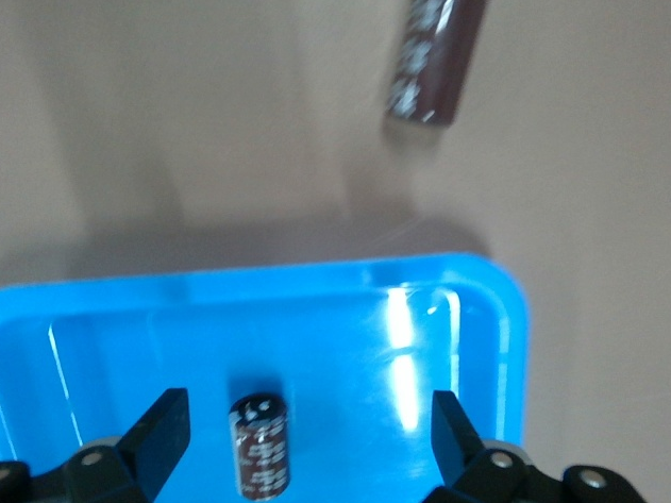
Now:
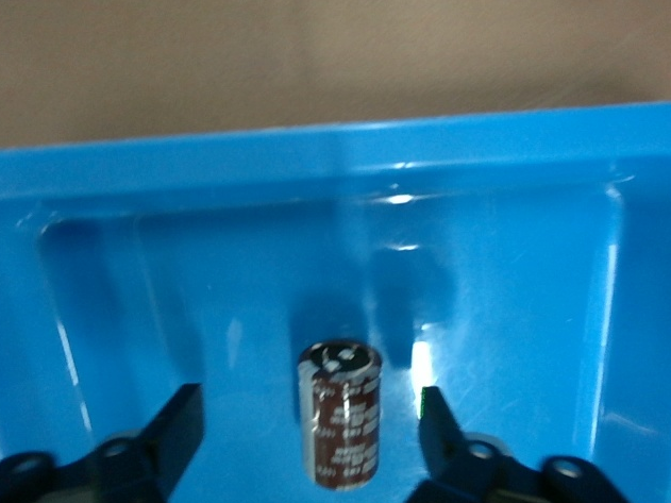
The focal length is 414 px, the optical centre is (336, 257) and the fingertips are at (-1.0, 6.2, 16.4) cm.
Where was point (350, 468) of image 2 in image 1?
[264, 486]
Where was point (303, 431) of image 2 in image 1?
[233, 459]
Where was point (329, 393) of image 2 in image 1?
[246, 436]
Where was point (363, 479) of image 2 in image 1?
[276, 493]
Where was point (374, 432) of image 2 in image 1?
[283, 460]
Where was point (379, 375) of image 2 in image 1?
[284, 421]
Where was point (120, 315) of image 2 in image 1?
[106, 368]
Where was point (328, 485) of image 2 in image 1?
[250, 497]
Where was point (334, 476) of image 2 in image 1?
[253, 492]
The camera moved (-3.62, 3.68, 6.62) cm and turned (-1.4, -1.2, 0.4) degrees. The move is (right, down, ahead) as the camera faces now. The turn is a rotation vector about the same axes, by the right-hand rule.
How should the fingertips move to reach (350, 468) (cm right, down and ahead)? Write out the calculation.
Same point in image 1: (264, 486)
Lens distortion: small
Corrected for the turn = (264, 486) rotated by (1.4, 1.2, -0.4) degrees = (275, 473)
Shift in x = 275 − 350 = -75 px
Pixels from centre = 275 − 336 = -61 px
Depth = (focal length × move right − pixels from centre × move ahead) ÷ shift = (414 × (-3.62) − (-61) × 6.62) ÷ (-75) = (-1498.68 − (-403.82)) ÷ (-75) = -1094.86 ÷ (-75) = 14.6 cm
Right of the camera = (x − centre x) × depth ÷ focal length = (350 − 336) × 14.6 ÷ 414 = 0.5 cm
Down from the camera = (y − centre y) × depth ÷ focal length = (468 − 257) × 14.6 ÷ 414 = 7.4 cm
Offset = (right, down, depth) − fingertips = (0.5, 7.4, 14.6) − (-1.0, 6.2, 16.4) = (1.5, 1.2, -1.8) cm
Between the fingers? maybe
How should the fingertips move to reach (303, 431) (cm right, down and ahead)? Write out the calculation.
Same point in image 1: (233, 459)
Lens distortion: small
Corrected for the turn = (233, 459) rotated by (1.4, 1.2, -0.4) degrees = (245, 446)
Shift in x = 245 − 303 = -58 px
Pixels from centre = 245 − 336 = -91 px
Depth = (focal length × move right − pixels from centre × move ahead) ÷ shift = (414 × (-3.62) − (-91) × 6.62) ÷ (-58) = (-1498.68 − (-602.42)) ÷ (-58) = -896.26 ÷ (-58) = 15.5 cm
Right of the camera = (x − centre x) × depth ÷ focal length = (303 − 336) × 15.5 ÷ 414 = -1.2 cm
Down from the camera = (y − centre y) × depth ÷ focal length = (431 − 257) × 15.5 ÷ 414 = 6.5 cm
Offset = (right, down, depth) − fingertips = (-1.2, 6.5, 15.5) − (-1.0, 6.2, 16.4) = (-0.2, 0.3, -0.9) cm
Between the fingers? yes
